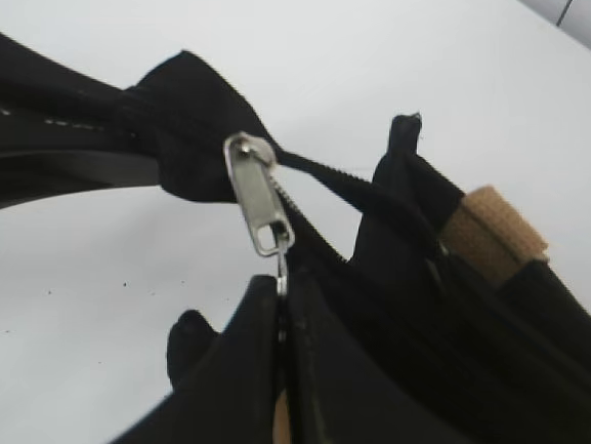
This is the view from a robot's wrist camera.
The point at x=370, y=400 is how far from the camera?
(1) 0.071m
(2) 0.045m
(1) 0.071m
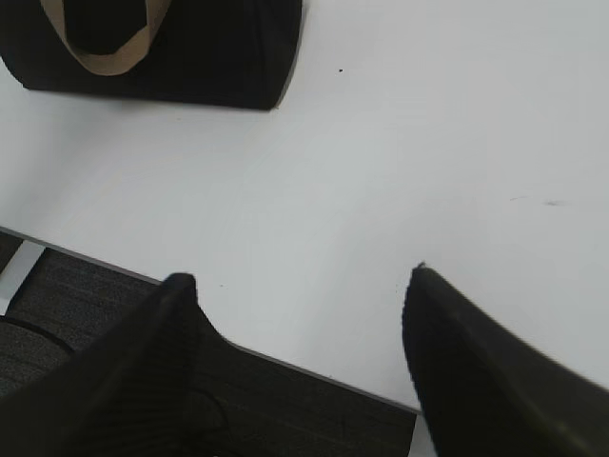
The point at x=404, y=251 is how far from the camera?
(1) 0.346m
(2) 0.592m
(1) 0.346m
